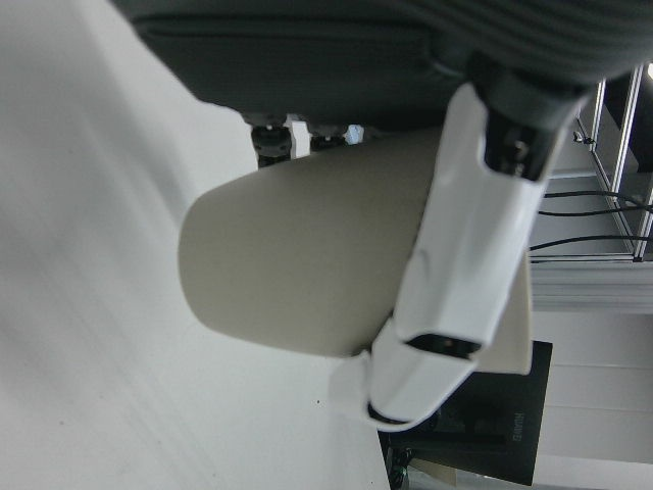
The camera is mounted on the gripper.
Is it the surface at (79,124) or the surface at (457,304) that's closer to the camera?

The surface at (457,304)

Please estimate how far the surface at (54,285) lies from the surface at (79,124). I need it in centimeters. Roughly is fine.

About 8 centimeters

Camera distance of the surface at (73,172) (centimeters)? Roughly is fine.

About 23 centimeters

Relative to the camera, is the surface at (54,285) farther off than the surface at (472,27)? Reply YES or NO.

YES

